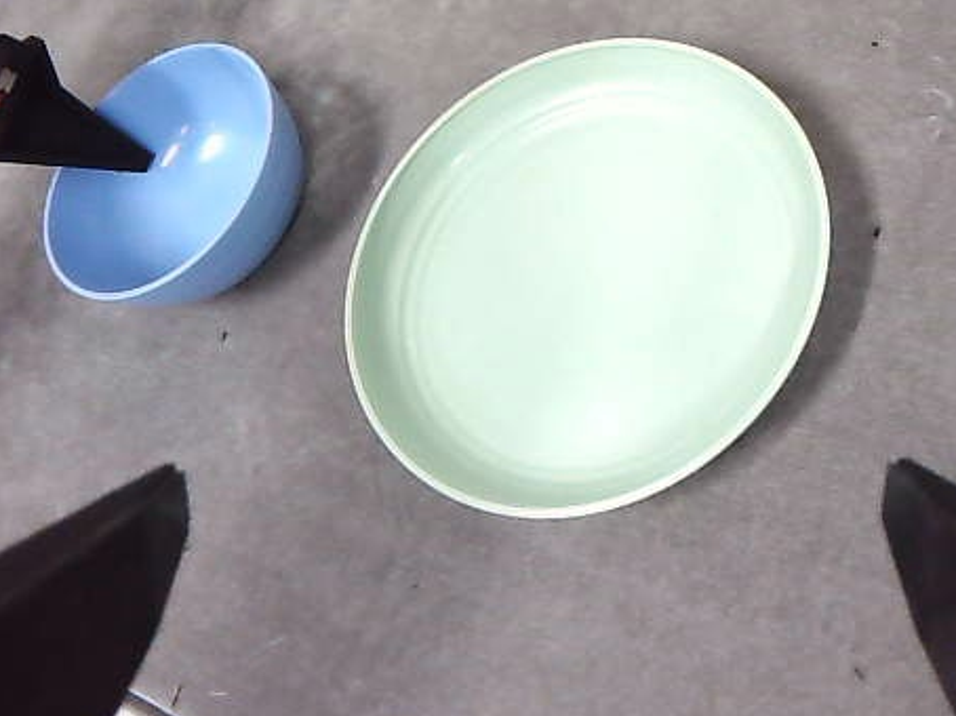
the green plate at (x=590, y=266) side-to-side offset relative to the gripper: right: 22 mm
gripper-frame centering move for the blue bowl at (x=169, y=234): left: 191 mm and down: 94 mm
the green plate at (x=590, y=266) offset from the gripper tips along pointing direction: 254 mm
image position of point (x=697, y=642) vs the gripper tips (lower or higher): lower
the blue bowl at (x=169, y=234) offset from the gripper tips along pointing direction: 367 mm
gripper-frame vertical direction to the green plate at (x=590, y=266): down
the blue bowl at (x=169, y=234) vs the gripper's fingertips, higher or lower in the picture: higher
